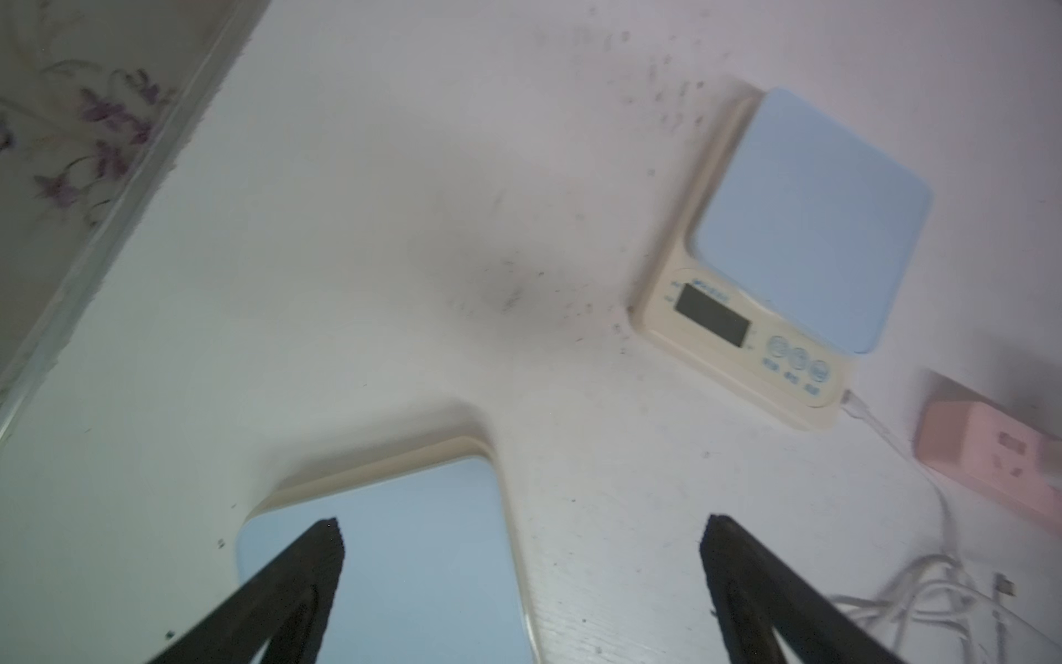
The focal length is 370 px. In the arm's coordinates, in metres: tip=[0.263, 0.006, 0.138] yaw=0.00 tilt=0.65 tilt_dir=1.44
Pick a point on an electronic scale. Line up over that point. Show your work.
Electronic scale: at (788, 240)
Spot straight below the gripper: (504, 457)
Gap right in the picture ~ 0.172 m
Gap up in the picture ~ 0.120 m
Picture right, in the arm's axes = (cos(yaw), sin(yaw)) = (cos(0.00), sin(0.00)) = (1.000, 0.000)
Picture up, in the arm's axes = (-sin(yaw), cos(yaw)) = (0.000, 1.000)
Move = gap right * picture right + gap up * picture up = 0.172 * (1.000, 0.000) + 0.120 * (0.000, 1.000) = (0.172, 0.120) m
New position = tip + move = (0.263, 0.006) + (0.172, 0.120) = (0.435, 0.126) m
Length of the move = sqrt(0.172**2 + 0.120**2) = 0.210 m
Lined up before moving (within 0.02 m)? 0.210 >= 0.02, so no
